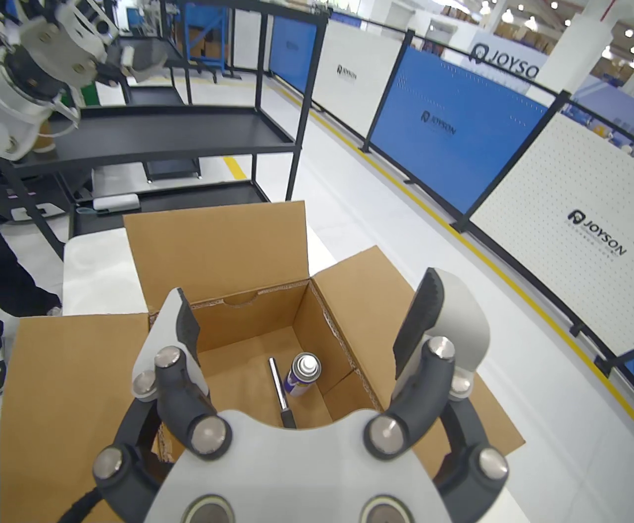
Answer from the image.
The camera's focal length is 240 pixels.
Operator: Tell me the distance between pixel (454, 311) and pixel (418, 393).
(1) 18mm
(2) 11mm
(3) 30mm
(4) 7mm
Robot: (3)
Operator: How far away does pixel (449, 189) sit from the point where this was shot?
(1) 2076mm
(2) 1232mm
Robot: (1)
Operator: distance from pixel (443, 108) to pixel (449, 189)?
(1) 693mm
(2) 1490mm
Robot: (1)
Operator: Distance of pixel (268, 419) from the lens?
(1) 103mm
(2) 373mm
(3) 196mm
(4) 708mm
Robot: (2)
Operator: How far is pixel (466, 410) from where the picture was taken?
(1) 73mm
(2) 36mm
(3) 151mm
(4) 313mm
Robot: (1)
